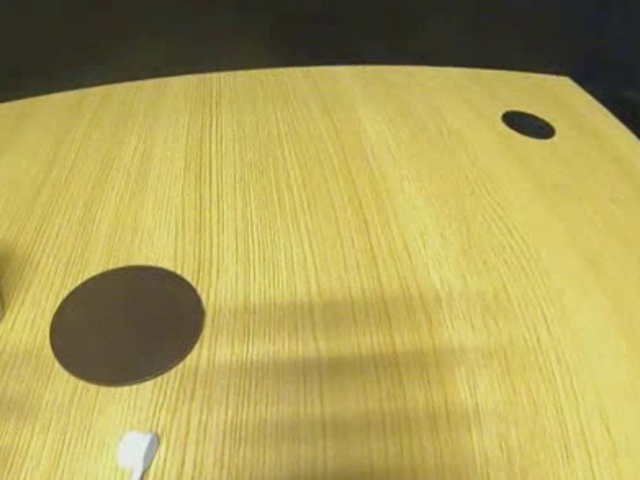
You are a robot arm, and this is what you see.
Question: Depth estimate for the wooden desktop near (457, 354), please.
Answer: around 0.285 meters

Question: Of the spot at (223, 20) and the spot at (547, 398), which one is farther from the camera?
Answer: the spot at (223, 20)

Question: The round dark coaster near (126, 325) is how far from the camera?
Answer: around 0.285 meters

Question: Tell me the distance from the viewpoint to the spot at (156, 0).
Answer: around 0.473 meters

